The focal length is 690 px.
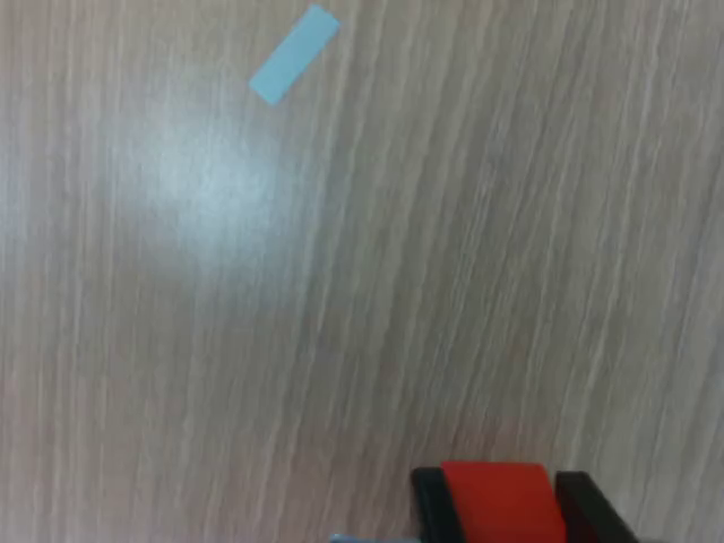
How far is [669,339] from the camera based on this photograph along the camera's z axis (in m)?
0.16

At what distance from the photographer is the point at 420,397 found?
0.559ft

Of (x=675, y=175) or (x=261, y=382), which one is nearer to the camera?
(x=675, y=175)

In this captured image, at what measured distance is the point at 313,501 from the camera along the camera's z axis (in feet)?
0.59

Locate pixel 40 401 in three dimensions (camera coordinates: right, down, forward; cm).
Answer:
(-8.2, 3.3, 17.9)

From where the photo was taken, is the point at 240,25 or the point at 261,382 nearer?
the point at 240,25

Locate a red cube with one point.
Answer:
[499,505]

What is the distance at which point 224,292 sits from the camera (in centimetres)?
16.8

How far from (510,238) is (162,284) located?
84 mm

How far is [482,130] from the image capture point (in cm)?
15.3

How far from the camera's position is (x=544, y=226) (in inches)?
6.20

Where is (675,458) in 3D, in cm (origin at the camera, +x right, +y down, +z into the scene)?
(7.6, 4.5, 16.9)

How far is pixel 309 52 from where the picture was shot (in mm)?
152

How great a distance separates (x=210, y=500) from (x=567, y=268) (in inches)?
4.27

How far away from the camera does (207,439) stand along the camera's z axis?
178 mm

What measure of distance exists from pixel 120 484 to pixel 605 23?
0.531ft
